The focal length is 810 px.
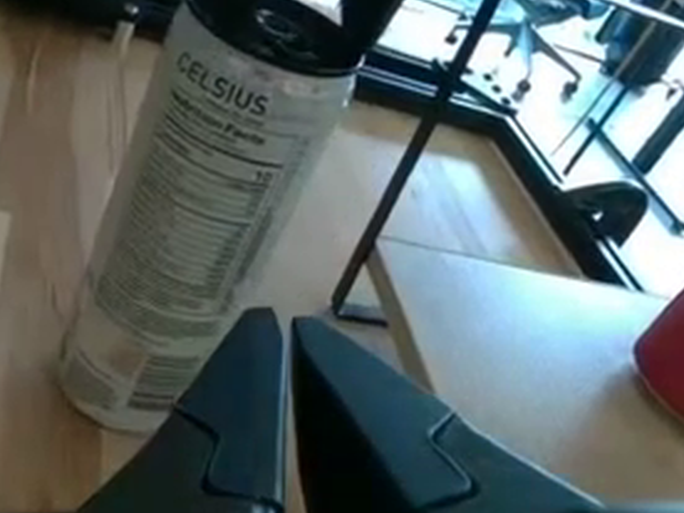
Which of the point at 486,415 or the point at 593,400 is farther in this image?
the point at 593,400

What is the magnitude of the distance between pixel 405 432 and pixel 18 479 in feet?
0.736

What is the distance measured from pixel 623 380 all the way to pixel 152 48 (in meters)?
0.356

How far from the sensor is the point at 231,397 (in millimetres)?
77

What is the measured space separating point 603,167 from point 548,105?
41.2cm

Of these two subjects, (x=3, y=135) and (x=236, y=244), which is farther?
(x=3, y=135)

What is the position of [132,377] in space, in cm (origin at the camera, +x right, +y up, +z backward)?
(-7.2, -4.2, -27.1)

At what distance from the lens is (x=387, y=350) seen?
398mm

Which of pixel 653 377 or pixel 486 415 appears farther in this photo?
pixel 653 377

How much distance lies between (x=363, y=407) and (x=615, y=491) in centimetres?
27.6

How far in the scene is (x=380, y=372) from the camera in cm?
8.6

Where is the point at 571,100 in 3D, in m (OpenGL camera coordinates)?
(0.999, 0.698, -3.689)

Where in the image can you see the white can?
(201, 219)

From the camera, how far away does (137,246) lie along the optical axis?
24.2 centimetres

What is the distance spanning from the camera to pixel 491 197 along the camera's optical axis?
585 millimetres

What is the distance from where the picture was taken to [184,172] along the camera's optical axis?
224mm

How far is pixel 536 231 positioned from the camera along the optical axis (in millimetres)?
573

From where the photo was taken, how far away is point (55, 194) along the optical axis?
373 mm
